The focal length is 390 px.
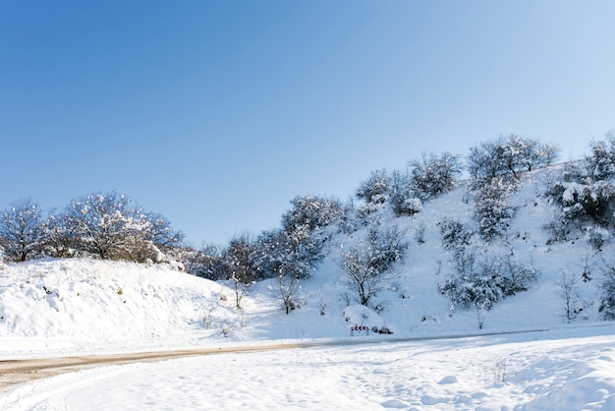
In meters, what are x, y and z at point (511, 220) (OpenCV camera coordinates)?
(18.43, 1.38, 35.22)

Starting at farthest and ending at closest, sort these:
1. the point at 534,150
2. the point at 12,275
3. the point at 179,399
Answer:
the point at 534,150 > the point at 12,275 > the point at 179,399

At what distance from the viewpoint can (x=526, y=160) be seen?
43.2 metres

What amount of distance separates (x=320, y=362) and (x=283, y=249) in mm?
25693

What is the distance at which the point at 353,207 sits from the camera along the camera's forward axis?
51375 millimetres

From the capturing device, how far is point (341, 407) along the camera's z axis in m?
7.93

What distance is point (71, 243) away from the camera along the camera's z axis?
1143 inches

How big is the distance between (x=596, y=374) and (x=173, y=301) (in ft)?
85.2

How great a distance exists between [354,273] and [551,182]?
22.2 metres

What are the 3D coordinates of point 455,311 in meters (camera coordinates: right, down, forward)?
(10.51, 7.51, 27.70)

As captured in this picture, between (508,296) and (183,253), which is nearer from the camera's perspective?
(508,296)

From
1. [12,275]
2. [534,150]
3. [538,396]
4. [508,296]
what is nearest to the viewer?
[538,396]

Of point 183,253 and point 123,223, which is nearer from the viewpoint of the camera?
point 123,223

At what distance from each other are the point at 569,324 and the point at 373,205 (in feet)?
83.3

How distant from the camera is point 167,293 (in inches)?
1109

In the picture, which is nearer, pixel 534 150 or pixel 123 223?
pixel 123 223

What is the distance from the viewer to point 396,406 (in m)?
8.09

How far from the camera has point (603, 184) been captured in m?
31.3

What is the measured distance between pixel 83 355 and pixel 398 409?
532 inches

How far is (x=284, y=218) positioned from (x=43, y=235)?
2523 cm

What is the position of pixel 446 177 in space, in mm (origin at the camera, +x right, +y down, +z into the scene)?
(16247, -3272, 45531)

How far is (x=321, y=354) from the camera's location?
15641mm

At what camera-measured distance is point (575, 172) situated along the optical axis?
119ft
